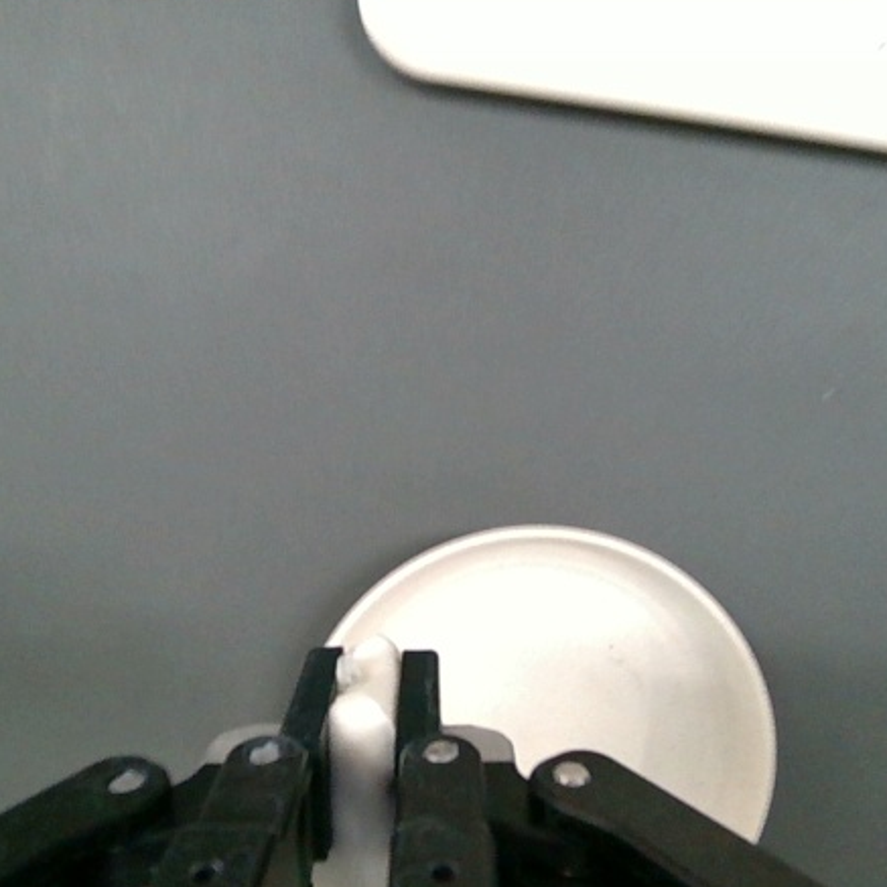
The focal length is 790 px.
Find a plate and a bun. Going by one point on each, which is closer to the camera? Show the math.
Plate: pixel (622, 666), depth ≈ 33.2 cm
Bun: pixel (358, 719), depth ≈ 12.7 cm
Comparison: 12.7 < 33.2
Answer: bun
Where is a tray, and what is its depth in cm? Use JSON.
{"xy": [683, 29], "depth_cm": 31.7}
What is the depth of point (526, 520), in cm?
33.9
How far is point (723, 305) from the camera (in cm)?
33.0
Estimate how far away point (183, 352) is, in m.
0.334
